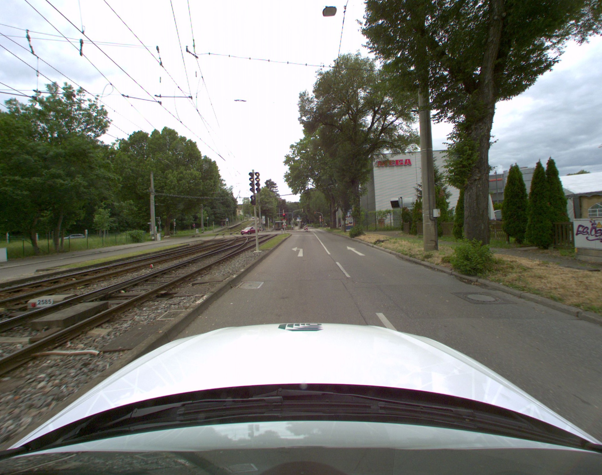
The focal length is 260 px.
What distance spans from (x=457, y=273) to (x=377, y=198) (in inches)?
1521

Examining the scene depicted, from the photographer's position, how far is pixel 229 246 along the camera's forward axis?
72.6 feet

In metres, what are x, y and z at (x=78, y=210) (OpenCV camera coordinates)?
(-21.52, -2.60, 24.95)

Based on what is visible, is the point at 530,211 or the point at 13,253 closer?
the point at 530,211

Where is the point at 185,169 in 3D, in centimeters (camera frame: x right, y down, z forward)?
(-2368, -1369, 5301)

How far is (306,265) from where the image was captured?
9828 millimetres

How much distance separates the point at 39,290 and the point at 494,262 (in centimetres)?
1261

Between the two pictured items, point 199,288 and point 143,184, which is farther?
point 143,184

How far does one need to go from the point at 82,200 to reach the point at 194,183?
2928cm

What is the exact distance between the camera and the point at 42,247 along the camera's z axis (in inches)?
951

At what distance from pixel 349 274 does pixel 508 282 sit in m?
3.70

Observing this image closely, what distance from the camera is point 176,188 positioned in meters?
48.1

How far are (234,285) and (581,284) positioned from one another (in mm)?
7128

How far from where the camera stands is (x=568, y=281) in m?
5.29

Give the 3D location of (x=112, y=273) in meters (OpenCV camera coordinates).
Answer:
(-6.73, 1.24, 9.38)

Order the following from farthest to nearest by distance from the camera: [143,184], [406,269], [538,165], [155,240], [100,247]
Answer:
[143,184] → [155,240] → [100,247] → [538,165] → [406,269]

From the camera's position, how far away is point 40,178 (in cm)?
1869

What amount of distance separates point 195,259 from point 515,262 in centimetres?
1199

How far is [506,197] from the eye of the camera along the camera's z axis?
465 inches

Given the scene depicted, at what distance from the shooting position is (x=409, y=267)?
29.9ft

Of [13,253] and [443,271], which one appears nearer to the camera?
[443,271]

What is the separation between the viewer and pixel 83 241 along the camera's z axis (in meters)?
29.2

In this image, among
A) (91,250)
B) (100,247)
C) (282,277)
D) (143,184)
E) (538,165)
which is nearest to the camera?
(282,277)
